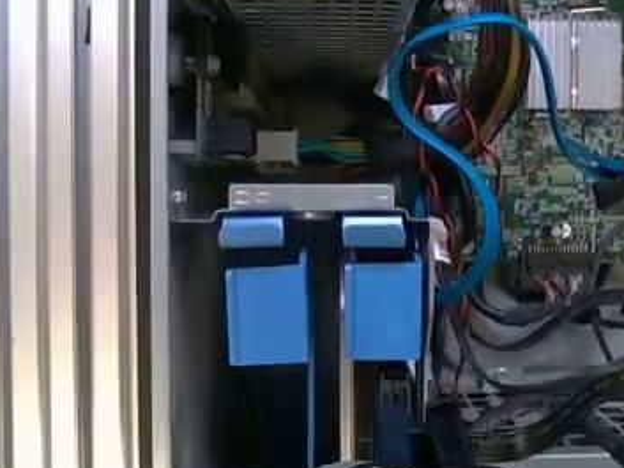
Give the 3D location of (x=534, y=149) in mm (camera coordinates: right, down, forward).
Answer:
(104, -40, 320)

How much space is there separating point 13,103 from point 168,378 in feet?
0.717

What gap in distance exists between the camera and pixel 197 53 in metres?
0.200

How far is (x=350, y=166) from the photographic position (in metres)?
0.265

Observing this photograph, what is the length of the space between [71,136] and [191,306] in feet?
0.596

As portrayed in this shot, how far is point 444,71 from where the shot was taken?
278 mm

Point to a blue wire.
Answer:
(485,20)

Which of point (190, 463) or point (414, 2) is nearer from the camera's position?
point (414, 2)

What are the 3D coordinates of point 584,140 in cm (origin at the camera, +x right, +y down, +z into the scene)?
(12.8, -4.4, 32.0)

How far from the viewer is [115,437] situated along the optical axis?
13.49 inches

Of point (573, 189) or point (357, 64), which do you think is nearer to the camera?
point (357, 64)

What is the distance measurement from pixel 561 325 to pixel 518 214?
58 millimetres

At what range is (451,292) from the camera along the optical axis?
0.241m

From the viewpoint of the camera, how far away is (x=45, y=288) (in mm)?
342

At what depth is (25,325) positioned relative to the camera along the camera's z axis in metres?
0.342

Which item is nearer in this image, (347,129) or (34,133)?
(347,129)

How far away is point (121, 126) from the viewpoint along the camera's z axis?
340 mm

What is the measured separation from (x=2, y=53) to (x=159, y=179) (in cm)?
21.0
